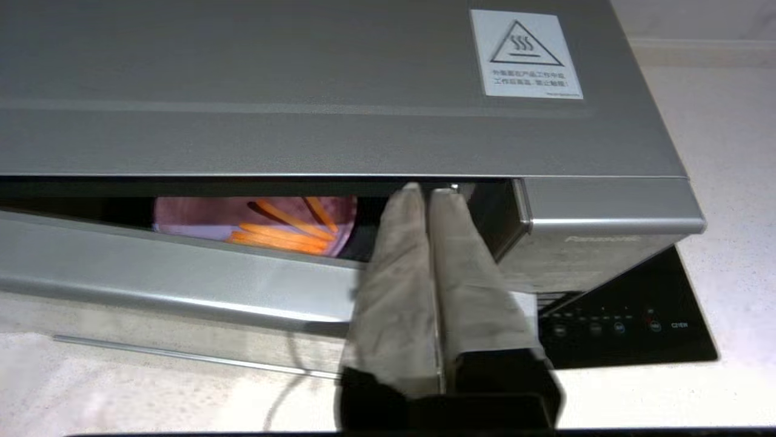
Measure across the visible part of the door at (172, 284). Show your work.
Real size ≈ 3.3 cm
Endpoints: (169, 312), (178, 243)
Size in the image = sqrt((178 - 169)^2 + (312 - 243)^2) = 70 px
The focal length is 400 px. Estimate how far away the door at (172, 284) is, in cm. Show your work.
Depth = focal length * real size / size in the image = 400 * 3.3 / 70 = 18.9 cm
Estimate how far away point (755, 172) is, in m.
0.605
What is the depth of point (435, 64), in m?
0.248
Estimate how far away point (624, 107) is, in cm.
23.9
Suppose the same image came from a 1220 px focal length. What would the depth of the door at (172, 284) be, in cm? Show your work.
Depth = focal length * real size / size in the image = 1220 * 3.3 / 70 = 57.5 cm
